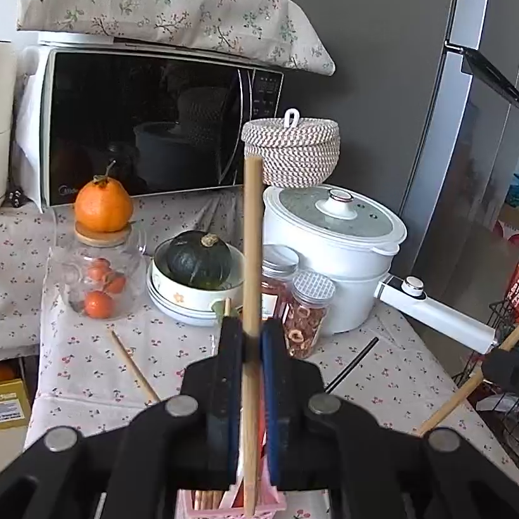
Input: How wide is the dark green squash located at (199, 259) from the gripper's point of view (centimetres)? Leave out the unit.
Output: 10.0
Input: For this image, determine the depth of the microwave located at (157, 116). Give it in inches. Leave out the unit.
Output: 24.0
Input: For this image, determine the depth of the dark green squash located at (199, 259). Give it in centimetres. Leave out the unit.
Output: 55.6
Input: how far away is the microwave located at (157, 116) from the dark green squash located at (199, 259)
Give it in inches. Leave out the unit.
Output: 9.7
